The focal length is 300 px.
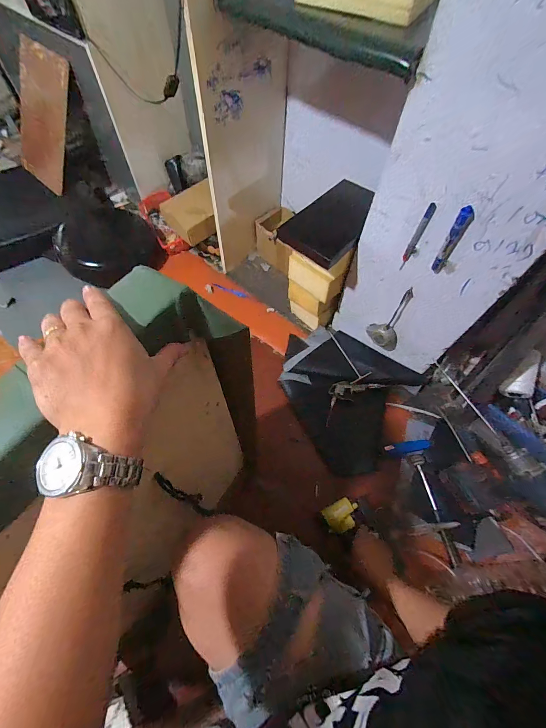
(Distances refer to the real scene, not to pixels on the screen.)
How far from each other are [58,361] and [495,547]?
0.986 metres

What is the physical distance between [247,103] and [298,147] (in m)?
0.216

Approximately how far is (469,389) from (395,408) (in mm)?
208

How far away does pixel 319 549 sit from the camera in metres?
0.680

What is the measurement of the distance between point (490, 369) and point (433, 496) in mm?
367

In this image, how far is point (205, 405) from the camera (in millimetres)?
488

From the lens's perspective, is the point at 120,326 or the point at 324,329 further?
the point at 324,329

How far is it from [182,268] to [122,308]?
0.837 m

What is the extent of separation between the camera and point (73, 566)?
7.21 inches

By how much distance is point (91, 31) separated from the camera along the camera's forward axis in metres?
0.843

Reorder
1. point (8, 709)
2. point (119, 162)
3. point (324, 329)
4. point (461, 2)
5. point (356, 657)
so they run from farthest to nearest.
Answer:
point (119, 162) > point (324, 329) > point (461, 2) > point (356, 657) > point (8, 709)

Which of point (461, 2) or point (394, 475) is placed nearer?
point (461, 2)

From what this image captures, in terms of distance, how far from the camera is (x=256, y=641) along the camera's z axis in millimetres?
344

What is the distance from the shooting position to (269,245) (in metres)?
1.105

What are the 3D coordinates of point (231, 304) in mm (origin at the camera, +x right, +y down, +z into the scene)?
(-147, -204, 1077)

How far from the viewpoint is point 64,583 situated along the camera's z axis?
0.584 ft

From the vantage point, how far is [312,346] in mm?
964

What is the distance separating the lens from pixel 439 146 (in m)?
0.532

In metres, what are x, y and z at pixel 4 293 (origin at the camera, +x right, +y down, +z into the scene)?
(-0.930, -0.238, 1.036)

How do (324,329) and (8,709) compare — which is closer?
(8,709)

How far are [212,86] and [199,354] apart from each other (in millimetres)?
693

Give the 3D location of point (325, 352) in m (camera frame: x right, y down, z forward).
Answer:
(0.159, -0.031, 0.951)

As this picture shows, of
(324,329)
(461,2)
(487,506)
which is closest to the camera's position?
(461,2)
